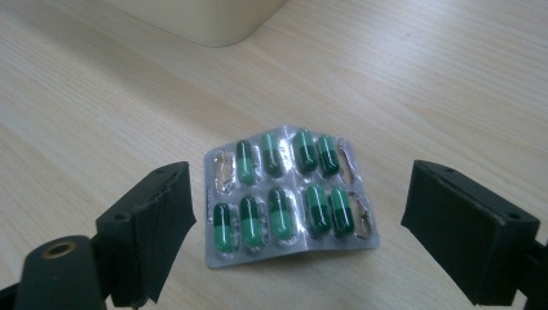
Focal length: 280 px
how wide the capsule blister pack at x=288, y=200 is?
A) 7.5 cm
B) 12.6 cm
A)
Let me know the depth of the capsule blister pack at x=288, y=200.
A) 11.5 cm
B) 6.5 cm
A)
